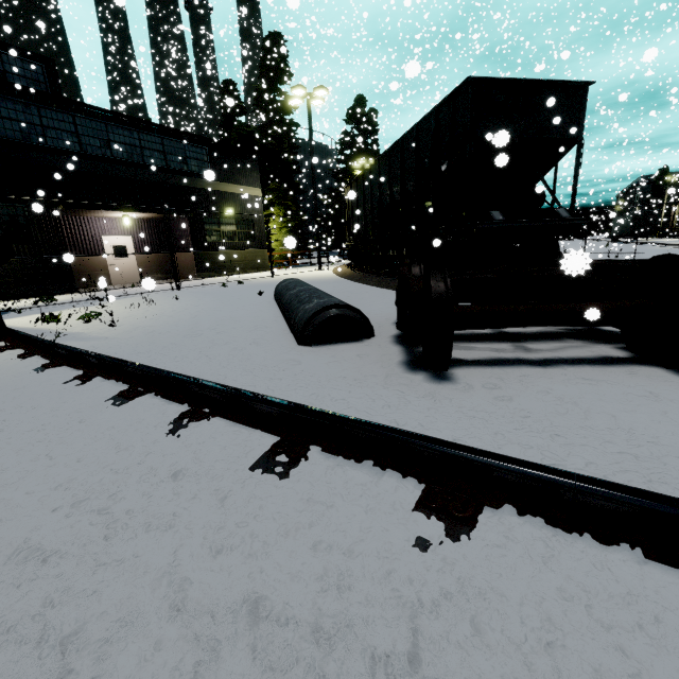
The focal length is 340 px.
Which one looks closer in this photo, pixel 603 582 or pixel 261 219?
pixel 603 582

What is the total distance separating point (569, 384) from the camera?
2.79 meters

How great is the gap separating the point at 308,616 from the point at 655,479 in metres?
1.59

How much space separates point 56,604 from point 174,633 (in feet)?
1.44

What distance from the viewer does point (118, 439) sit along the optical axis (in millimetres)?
2102

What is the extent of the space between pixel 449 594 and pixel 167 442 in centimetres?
166

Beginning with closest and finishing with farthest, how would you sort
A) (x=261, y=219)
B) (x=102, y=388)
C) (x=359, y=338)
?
(x=102, y=388), (x=359, y=338), (x=261, y=219)

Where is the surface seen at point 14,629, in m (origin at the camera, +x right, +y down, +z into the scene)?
(-0.98, 0.87, 1.02)

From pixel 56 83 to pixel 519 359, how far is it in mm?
23063

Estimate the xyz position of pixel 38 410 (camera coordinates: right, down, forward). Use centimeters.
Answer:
(-233, 55, 263)

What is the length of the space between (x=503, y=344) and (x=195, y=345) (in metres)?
3.98

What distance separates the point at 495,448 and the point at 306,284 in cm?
590

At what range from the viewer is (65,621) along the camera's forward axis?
106 cm

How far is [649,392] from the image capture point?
257 cm

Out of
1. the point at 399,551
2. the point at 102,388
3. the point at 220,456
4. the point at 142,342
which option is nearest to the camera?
the point at 399,551

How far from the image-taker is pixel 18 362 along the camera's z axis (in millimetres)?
3863

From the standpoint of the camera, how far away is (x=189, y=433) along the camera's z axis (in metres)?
2.11

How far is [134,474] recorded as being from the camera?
5.73 feet

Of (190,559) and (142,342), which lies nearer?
(190,559)

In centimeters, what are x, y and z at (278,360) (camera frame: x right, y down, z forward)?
(-69, 23, 385)

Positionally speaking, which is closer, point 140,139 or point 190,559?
point 190,559

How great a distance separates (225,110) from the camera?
3253cm

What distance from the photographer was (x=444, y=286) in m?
2.93
